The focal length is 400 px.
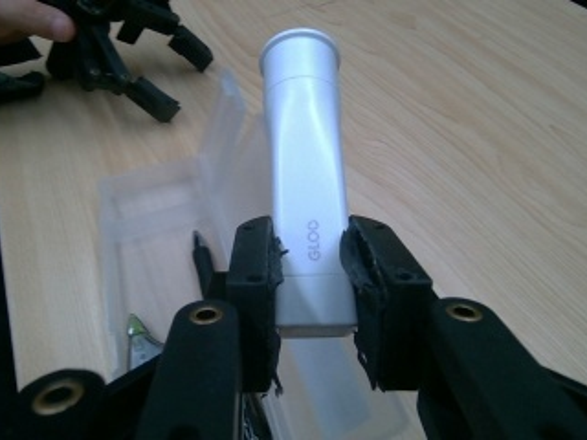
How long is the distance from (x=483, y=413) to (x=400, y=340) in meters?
0.02

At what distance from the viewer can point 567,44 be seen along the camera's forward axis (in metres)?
0.40

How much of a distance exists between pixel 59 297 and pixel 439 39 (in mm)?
408

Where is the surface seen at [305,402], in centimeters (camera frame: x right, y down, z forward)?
(0.6, 9.5, 20.7)

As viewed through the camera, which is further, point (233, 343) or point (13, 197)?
point (13, 197)

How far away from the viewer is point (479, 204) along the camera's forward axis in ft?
0.93

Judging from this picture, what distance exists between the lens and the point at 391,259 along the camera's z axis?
0.08 meters

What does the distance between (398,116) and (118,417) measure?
0.32 metres

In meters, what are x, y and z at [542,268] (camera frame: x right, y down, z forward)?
(0.155, 0.030, 0.255)

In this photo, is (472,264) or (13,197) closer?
(472,264)

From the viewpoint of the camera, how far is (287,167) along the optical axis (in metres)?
0.12

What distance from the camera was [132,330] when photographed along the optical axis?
0.742 ft

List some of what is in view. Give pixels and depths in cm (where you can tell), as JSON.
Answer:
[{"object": "glue stick", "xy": [305, 165], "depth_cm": 11.7}, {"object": "raised lid", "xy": [222, 129]}]

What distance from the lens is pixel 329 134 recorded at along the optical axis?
125 millimetres

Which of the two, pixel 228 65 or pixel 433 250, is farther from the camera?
pixel 228 65

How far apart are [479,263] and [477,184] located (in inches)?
2.66

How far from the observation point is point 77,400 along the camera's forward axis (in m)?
0.05

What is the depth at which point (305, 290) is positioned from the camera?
0.09 meters
